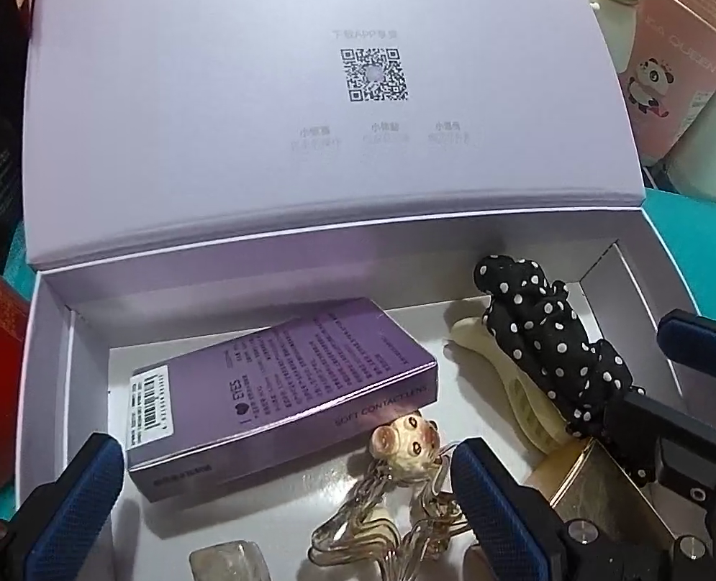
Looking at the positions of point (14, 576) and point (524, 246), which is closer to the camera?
point (14, 576)

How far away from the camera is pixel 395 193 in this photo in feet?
0.410

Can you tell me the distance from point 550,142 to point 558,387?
81mm

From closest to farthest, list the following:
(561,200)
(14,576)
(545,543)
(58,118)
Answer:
(14,576) < (545,543) < (58,118) < (561,200)

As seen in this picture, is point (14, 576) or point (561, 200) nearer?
point (14, 576)

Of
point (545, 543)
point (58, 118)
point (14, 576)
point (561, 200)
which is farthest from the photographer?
point (561, 200)

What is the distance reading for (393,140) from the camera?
125 mm

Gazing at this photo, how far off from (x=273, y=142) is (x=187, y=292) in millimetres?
54

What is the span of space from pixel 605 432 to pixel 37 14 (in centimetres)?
23.0

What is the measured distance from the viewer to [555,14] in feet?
0.460

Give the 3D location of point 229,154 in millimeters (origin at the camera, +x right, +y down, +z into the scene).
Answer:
(-35, -38, 115)

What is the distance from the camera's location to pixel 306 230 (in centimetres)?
12.2

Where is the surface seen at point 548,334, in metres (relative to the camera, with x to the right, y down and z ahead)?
(0.061, 0.013, 0.130)

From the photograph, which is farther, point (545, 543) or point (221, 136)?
point (221, 136)

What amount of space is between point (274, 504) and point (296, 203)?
9.6 cm

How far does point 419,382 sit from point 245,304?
0.064 metres

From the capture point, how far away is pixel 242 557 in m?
0.096

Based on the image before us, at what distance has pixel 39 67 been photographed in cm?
10.1

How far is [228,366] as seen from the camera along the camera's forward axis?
5.15 inches

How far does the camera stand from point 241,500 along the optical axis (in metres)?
0.131

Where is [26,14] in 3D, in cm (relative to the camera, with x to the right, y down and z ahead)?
(-10.9, -10.2, 10.0)

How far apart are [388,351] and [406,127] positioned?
6.7 centimetres

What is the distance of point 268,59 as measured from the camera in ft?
0.383
